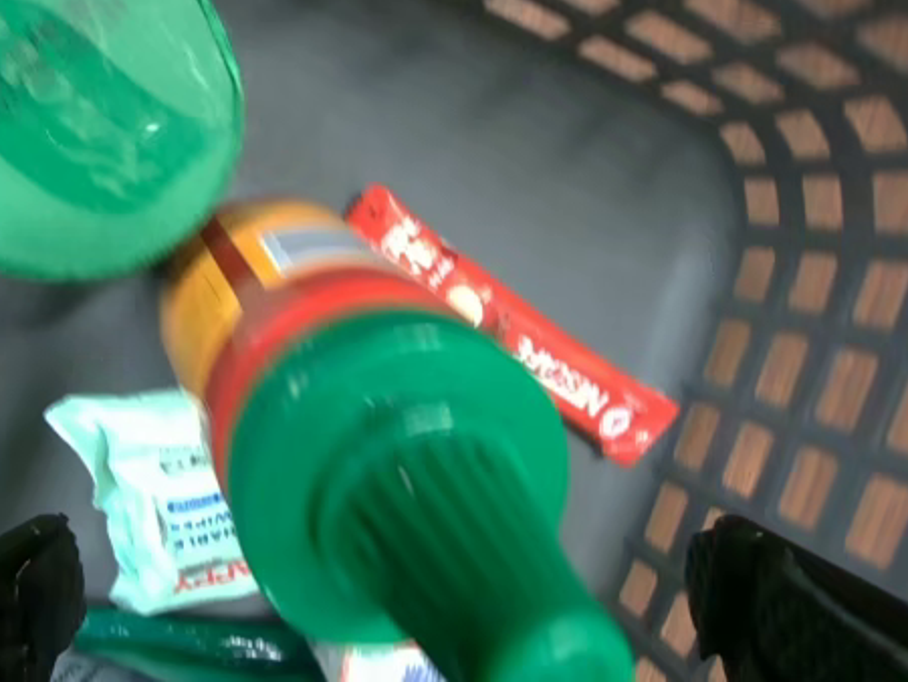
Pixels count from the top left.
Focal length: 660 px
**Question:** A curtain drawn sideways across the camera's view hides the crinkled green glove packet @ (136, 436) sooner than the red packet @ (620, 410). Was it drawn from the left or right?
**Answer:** left

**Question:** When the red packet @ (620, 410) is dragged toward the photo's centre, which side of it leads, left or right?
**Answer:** left

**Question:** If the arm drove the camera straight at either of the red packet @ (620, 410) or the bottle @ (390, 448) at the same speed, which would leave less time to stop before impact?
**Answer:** the bottle

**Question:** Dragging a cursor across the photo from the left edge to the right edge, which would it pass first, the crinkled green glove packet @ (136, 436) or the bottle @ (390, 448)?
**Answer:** the crinkled green glove packet

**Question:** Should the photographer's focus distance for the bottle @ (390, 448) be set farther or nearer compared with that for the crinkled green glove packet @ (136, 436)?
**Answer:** nearer

